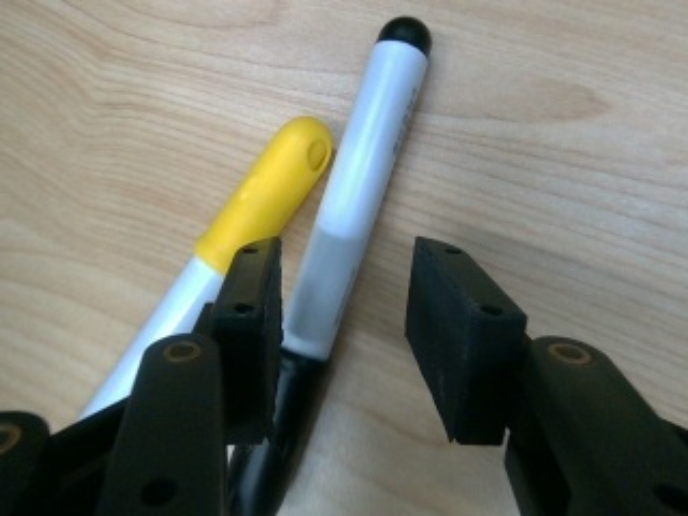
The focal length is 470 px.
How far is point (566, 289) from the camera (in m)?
0.115
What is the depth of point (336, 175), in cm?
11.8
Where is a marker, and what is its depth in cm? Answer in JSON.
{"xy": [261, 467], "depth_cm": 10.2}
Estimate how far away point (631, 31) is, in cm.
11.8
